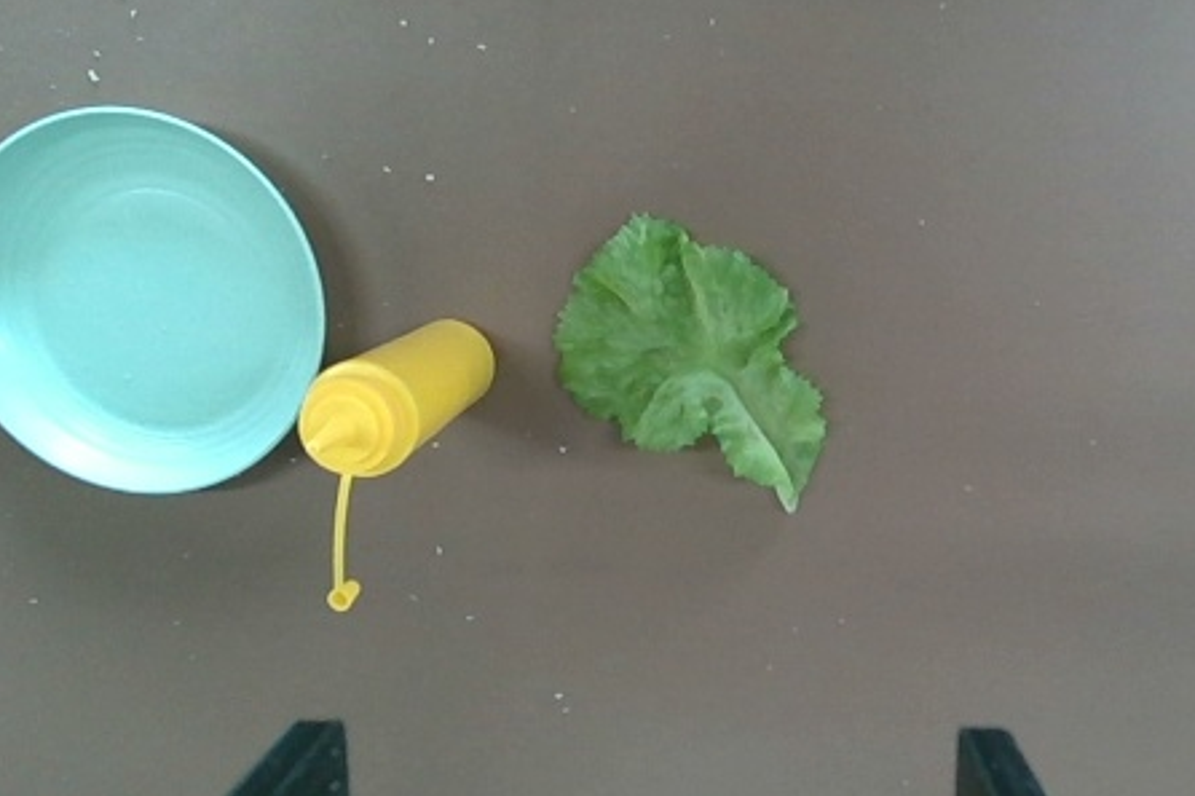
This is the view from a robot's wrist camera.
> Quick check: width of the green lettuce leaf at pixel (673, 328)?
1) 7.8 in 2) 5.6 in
2)
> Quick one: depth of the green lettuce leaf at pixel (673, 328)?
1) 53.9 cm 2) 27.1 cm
1)
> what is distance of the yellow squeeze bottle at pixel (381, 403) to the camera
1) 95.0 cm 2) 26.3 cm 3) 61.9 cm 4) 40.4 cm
4)
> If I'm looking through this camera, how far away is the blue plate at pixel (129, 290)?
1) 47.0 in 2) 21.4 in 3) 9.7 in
2)
